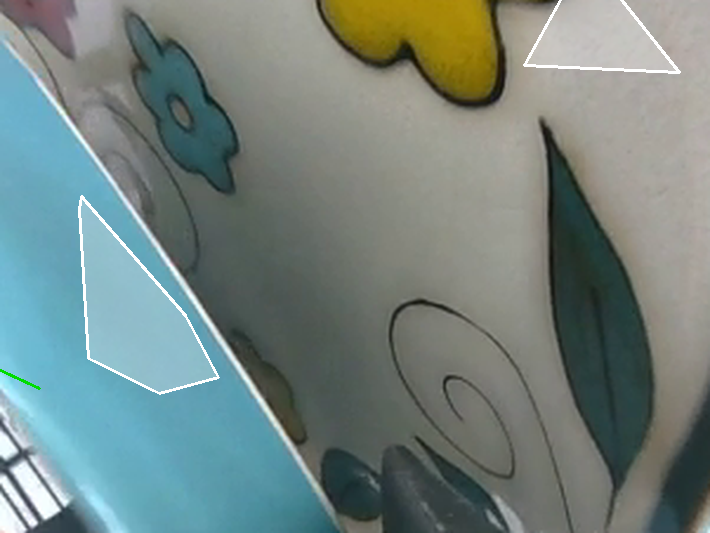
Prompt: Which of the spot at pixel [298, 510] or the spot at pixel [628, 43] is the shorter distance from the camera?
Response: the spot at pixel [628, 43]

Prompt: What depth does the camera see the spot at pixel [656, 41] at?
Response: 8.7 cm

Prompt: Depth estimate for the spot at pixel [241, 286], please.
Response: 20.5 cm

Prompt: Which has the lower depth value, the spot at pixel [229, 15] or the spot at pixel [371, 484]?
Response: the spot at pixel [229, 15]

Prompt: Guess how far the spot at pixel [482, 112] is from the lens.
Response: 11.5 cm

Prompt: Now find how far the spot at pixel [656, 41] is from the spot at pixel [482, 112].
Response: 3.0 cm

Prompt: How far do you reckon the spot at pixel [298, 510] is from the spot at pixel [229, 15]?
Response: 8.2 cm

